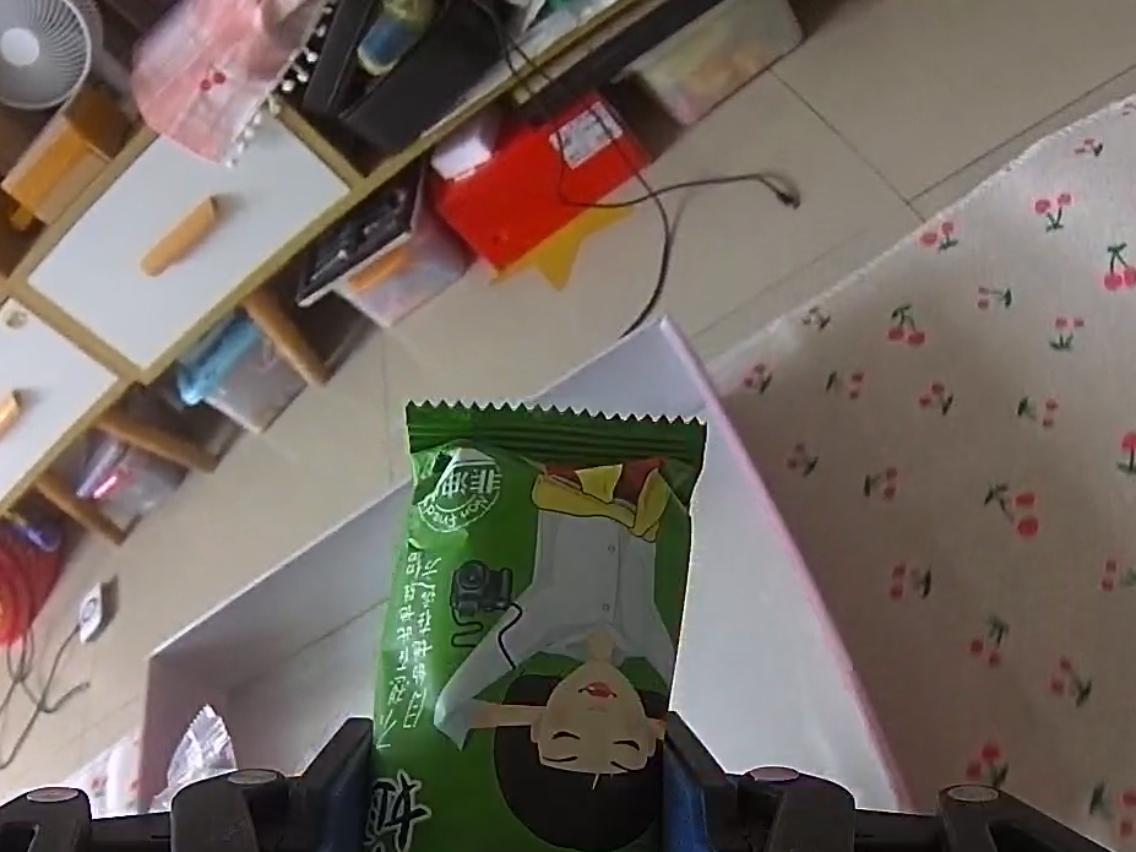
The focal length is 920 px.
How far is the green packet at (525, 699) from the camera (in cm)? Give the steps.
Real span ≈ 3.9 cm
Edge pixels: (377, 691), (665, 708)
Span in the image = √((665 − 377)² + (708 − 691)²) = 289 px
Depth = focal length × real span / span in the image = 920 × 3.9 / 289 = 12.4 cm
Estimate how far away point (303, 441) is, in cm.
113.8
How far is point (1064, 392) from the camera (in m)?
0.23
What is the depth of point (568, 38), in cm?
83.5
